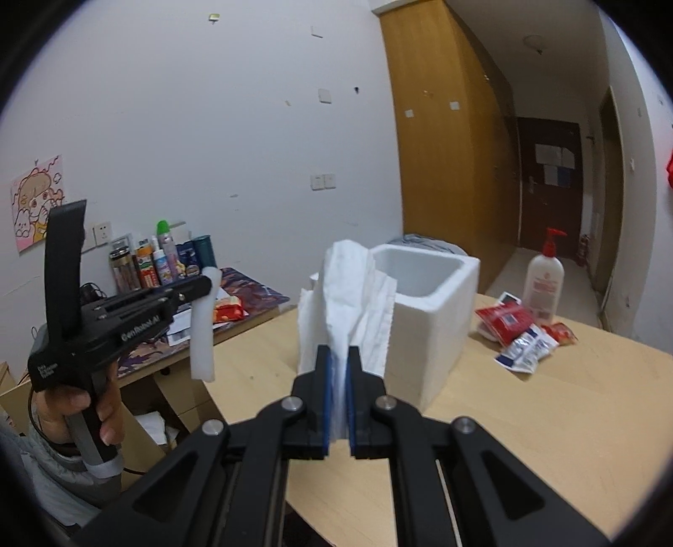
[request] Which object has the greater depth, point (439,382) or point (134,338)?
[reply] Point (439,382)
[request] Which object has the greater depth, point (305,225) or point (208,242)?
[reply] Point (305,225)
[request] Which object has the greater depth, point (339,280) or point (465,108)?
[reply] Point (465,108)
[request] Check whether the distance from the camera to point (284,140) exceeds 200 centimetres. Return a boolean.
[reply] False
